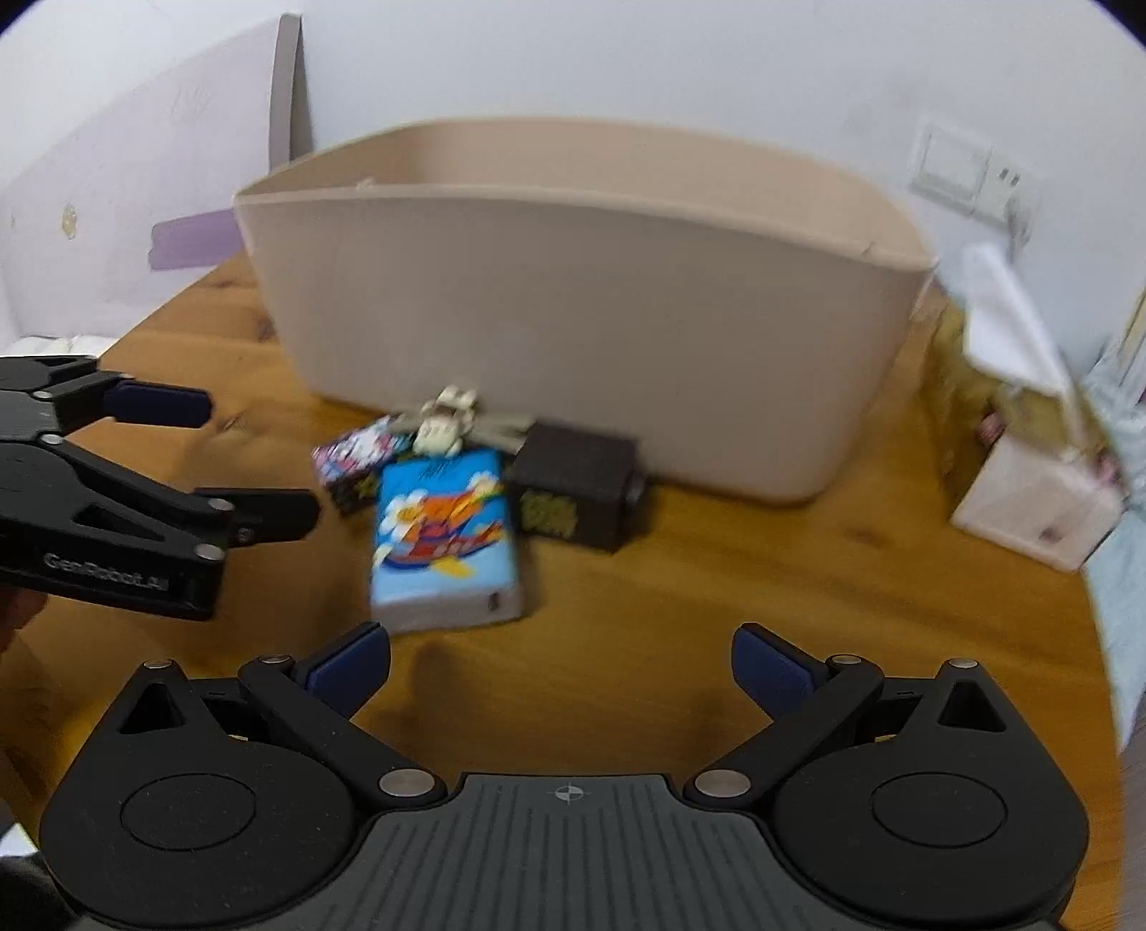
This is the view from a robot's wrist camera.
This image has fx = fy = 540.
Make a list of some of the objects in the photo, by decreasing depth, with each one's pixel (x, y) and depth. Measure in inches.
- small colorful box: [347, 467]; 7.7 in
- small beige figurine: [442, 426]; 7.7 in
- black box: [569, 484]; 7.1 in
- small colorful box: [444, 556]; 6.7 in
- beige plastic bin: [735, 309]; 5.7 in

